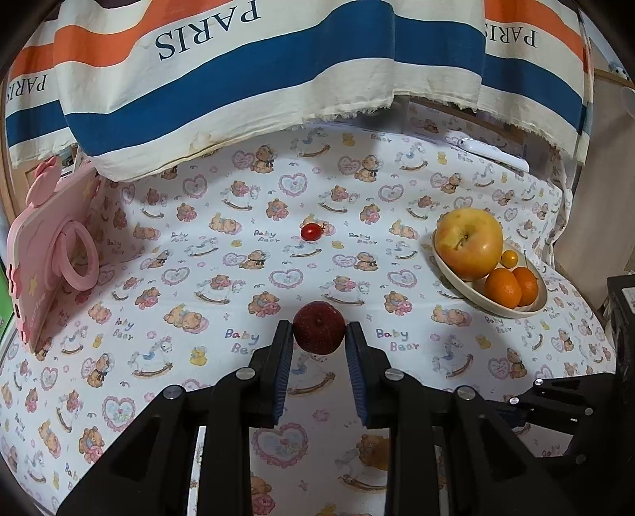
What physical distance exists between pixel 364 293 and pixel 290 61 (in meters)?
0.25

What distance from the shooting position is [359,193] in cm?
31.1

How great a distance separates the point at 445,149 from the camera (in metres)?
0.28

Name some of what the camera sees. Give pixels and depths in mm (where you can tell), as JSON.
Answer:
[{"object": "big yellow apple", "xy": [470, 242], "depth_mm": 222}, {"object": "ring", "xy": [90, 241]}, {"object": "cherry tomato", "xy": [310, 232], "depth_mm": 312}, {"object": "cream oval dish", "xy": [449, 265], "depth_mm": 244}, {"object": "small dark red round fruit", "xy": [320, 332], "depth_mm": 114}]

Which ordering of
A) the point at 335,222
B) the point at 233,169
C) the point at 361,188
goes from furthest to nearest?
the point at 335,222 → the point at 361,188 → the point at 233,169

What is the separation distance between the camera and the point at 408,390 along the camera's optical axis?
0.225 ft

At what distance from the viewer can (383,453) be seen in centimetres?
12.1

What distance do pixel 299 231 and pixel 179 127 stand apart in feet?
0.69

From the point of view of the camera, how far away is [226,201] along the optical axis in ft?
1.01

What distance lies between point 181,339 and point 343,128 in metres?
0.30

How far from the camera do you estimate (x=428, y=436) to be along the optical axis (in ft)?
0.16

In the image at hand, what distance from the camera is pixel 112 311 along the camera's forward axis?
200 mm

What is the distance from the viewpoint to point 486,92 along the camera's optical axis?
0.810ft

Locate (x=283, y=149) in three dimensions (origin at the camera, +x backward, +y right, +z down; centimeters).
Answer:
(-27.1, -4.0, -14.0)

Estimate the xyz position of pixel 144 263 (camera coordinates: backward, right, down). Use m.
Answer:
(-0.271, -0.232, -0.002)

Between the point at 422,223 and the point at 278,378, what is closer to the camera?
the point at 278,378

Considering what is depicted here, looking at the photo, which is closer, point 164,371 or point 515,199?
point 164,371

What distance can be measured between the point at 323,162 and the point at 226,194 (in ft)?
0.44
